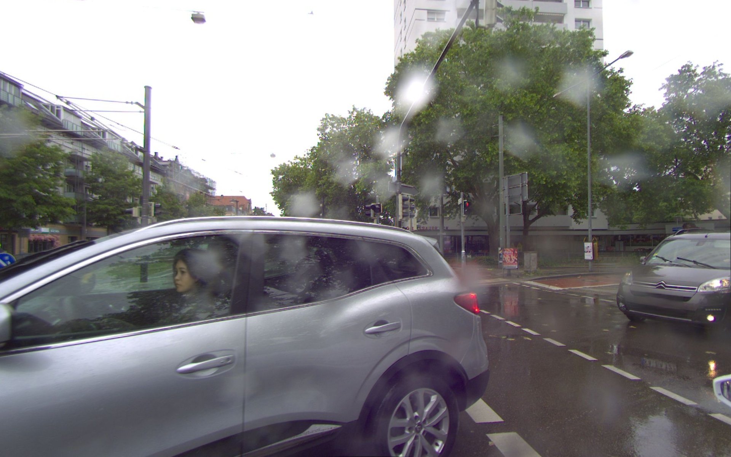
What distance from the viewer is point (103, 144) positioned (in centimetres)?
4816

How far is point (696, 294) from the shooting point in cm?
601

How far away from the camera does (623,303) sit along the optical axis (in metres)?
6.71

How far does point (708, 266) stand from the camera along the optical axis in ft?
20.4

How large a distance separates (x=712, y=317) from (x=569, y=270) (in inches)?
498

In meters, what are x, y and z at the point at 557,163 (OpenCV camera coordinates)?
(11.92, -4.11, 23.63)

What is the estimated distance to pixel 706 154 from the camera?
4293 cm

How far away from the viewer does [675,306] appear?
243 inches

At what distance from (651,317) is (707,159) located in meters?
48.3

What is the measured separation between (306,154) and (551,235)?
39.0m

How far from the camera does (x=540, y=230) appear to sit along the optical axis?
47756 mm

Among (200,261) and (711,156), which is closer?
(200,261)

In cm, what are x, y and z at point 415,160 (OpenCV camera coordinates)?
(373, -535, 2937)

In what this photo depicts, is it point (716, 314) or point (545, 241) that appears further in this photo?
point (545, 241)

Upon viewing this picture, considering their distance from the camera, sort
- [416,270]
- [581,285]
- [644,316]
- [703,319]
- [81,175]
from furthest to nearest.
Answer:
[81,175] → [581,285] → [644,316] → [703,319] → [416,270]

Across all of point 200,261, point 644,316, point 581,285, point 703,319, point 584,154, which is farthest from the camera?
point 584,154

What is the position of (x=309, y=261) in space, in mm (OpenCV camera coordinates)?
(-350, 172, 2231)

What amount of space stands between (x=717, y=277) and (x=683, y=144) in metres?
42.2

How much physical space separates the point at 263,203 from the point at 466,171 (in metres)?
28.1

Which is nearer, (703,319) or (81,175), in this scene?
(703,319)

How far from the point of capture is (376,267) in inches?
93.1

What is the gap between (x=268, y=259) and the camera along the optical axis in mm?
2078

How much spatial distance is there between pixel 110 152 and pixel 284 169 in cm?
2678
